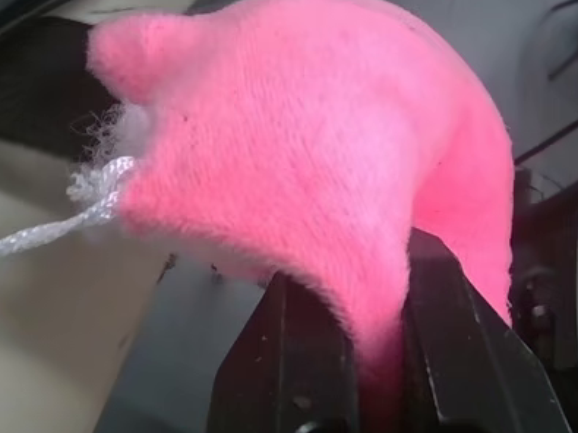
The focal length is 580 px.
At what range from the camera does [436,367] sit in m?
0.061

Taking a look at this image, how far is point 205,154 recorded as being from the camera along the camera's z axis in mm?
72

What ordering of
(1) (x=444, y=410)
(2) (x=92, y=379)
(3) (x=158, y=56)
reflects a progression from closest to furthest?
(1) (x=444, y=410)
(3) (x=158, y=56)
(2) (x=92, y=379)

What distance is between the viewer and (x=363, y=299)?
66mm

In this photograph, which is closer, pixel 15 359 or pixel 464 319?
pixel 464 319

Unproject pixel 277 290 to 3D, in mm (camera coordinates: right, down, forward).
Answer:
(-1, 8, 66)

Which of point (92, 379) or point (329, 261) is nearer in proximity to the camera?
point (329, 261)

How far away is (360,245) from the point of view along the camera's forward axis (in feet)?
0.219

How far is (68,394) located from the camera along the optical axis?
0.121 metres

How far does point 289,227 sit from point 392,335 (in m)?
0.017

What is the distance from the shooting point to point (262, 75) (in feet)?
0.256

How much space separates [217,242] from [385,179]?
0.075ft

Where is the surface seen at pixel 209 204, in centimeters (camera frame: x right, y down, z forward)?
(-0.9, -0.1, 6.8)

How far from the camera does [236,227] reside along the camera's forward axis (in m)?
0.066

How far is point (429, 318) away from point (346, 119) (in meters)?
0.028

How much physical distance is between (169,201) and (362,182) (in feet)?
0.076

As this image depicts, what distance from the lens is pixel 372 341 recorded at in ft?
0.214

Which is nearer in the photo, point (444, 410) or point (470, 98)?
point (444, 410)

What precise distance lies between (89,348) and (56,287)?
0.015 meters

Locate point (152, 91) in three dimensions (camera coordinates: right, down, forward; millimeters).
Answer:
(-20, -18, 84)

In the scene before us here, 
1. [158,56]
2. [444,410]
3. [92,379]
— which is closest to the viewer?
[444,410]

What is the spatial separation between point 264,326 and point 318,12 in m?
0.052

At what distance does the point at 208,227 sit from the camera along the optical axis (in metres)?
0.066
